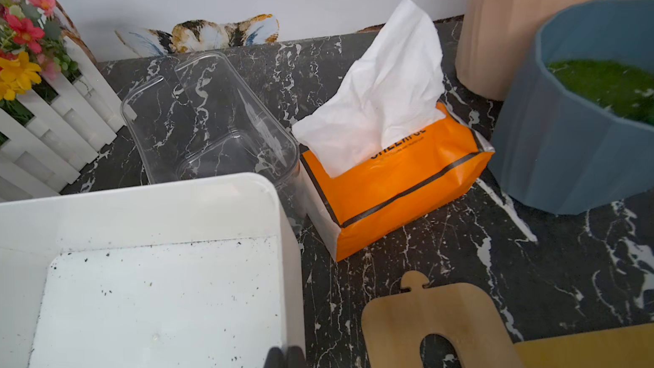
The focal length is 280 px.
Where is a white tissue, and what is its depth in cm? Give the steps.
Position in the image: (380, 107)
Edge pixels: (349, 69), (418, 130)
Apparent size = sqrt((418 - 349)^2 + (130 - 69)^2) = 92 px
True size: about 8.1 cm
Depth = focal length * true size / apparent size = 280 * 8.1 / 92 = 24.7 cm
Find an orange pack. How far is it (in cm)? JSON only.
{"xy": [425, 170], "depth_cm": 24.8}
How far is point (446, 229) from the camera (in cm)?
28.5
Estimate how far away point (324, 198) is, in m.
0.250
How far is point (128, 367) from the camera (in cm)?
19.0
